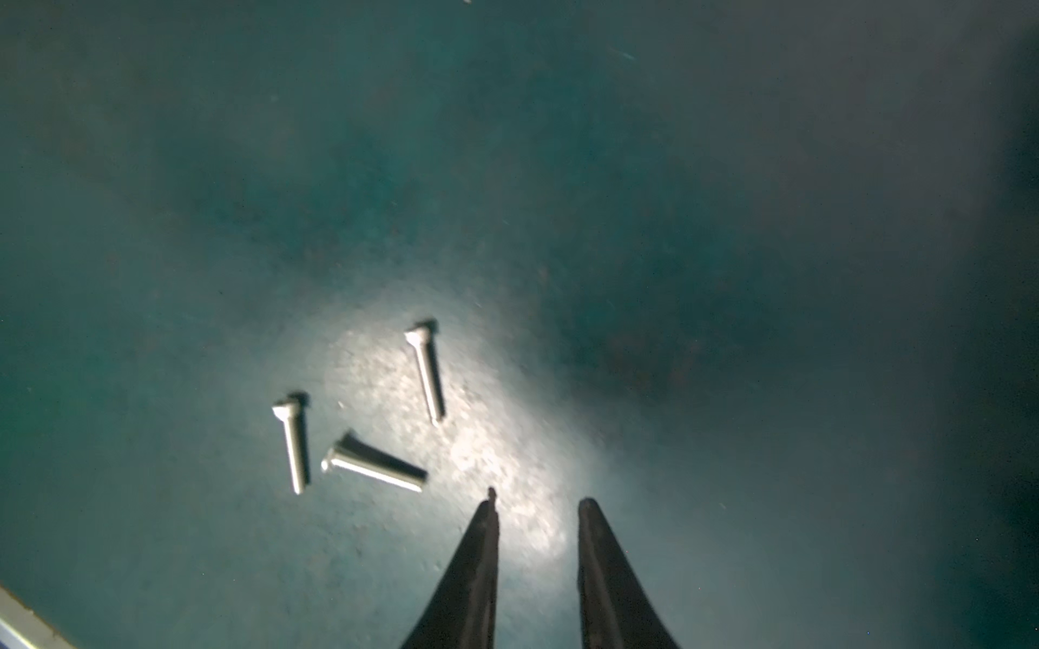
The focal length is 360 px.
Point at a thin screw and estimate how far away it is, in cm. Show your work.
Pixel: (287, 409)
Endpoints: (284, 399), (305, 479)
Apparent size = √((305 − 284)² + (479 − 399)²) = 83 px
Actual size ≈ 3.3 cm
Depth = focal length × actual size ÷ apparent size = 360 × 3.3 ÷ 83 = 14.3 cm
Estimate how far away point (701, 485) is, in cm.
14.1
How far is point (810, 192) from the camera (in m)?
0.13
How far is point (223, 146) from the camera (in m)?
0.13
